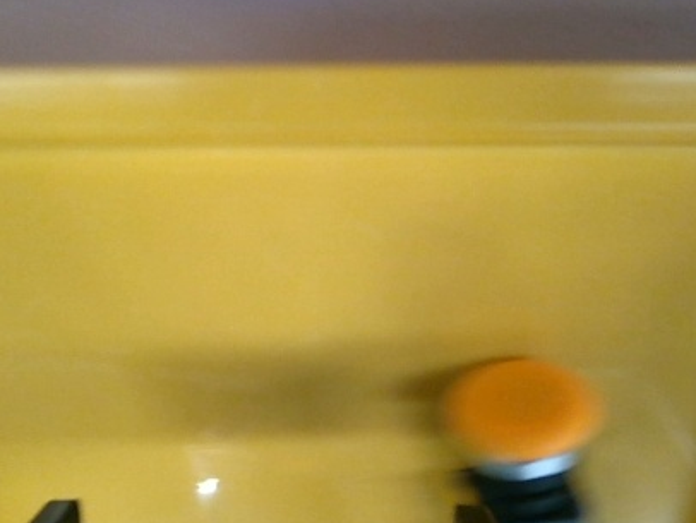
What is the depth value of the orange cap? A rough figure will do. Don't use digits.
One hundred eighty-six millimetres.
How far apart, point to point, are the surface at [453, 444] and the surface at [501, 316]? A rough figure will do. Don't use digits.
Fifty millimetres.
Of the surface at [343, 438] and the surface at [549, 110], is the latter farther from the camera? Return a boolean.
False
